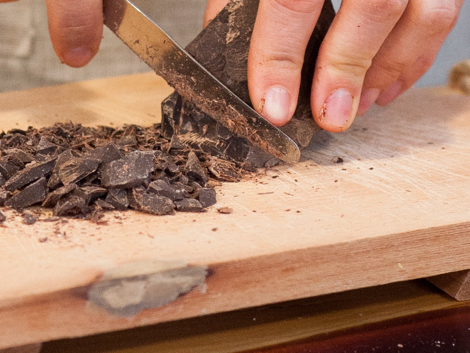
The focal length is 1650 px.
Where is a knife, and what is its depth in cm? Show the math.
Position in the image: (191, 77)
Edge pixels: (103, 2), (294, 163)
Size in pixels = √((294 − 103)² + (163 − 2)²) = 250 px
Physical size ≈ 9.5 cm
Distance from the camera = focal length × physical size / size in pixels = 1650 × 9.5 / 250 = 62.7 cm
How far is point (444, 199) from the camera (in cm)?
58.6
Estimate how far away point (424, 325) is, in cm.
55.6
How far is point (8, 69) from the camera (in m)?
0.808
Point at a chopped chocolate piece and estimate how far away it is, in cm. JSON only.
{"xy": [234, 67], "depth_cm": 63.7}
